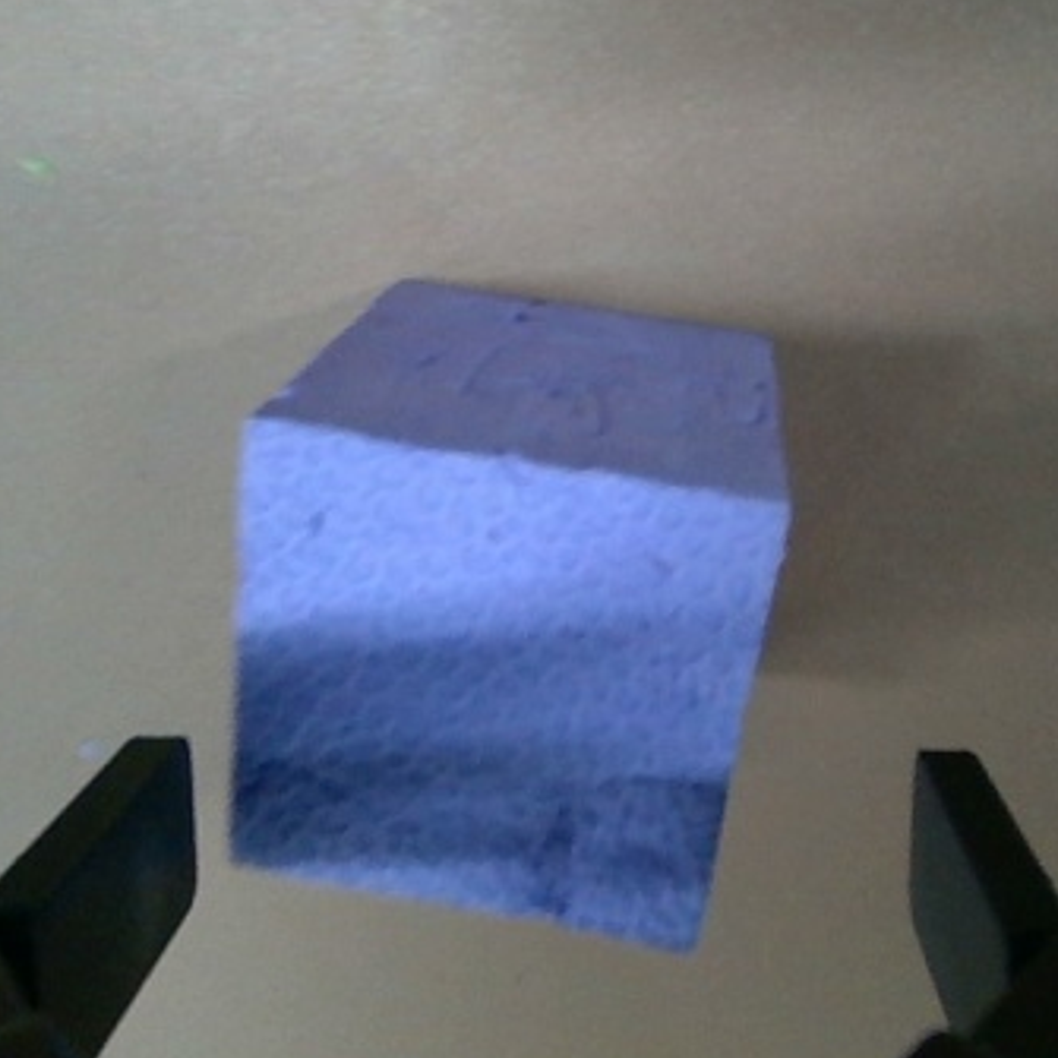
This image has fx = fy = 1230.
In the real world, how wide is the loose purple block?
2.3in
